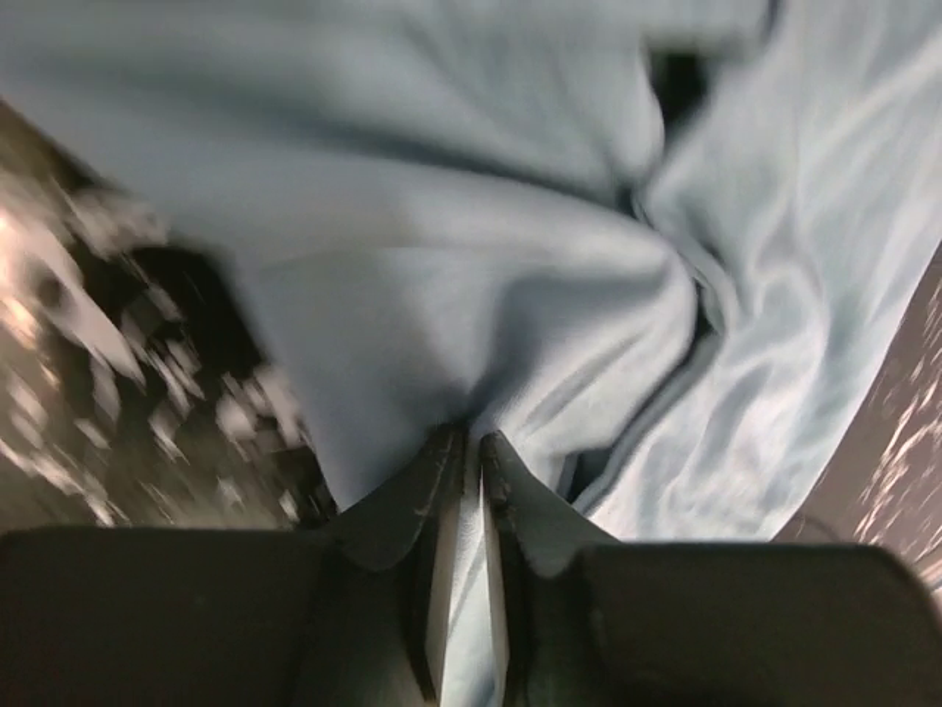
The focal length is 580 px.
Q: How far ahead, along the approach direction, is the cloth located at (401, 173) from the gripper fingers?
A: 1.1 centimeters
Q: Should the hand be moved left or right to match up with the cloth?
A: Left
